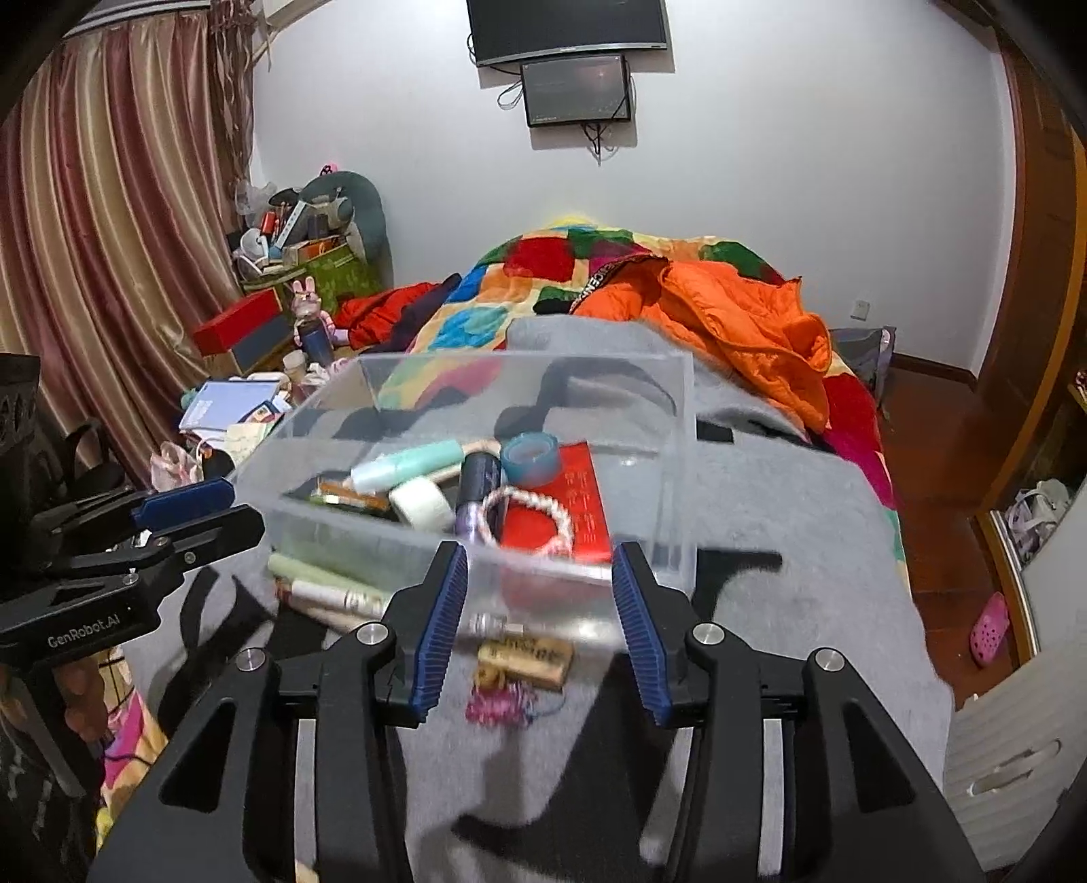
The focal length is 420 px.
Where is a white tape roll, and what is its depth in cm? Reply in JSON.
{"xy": [416, 501], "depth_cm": 22.5}
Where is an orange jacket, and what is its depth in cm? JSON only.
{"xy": [753, 326], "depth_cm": 44.9}
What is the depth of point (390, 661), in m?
0.071
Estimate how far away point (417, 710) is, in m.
0.063
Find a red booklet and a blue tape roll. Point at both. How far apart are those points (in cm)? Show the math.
Red booklet: pixel (526, 528), depth ≈ 21.5 cm
Blue tape roll: pixel (530, 455), depth ≈ 26.3 cm
Gap in the image plane ≈ 3.8 cm
Depth gap = 26.3 - 21.5 = 4.8 cm
Distance = sqrt(gap in the image plane^2 + depth gap^2) = sqrt(3.8^2 + 4.8^2) = 6.1 cm
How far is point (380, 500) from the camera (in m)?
0.236
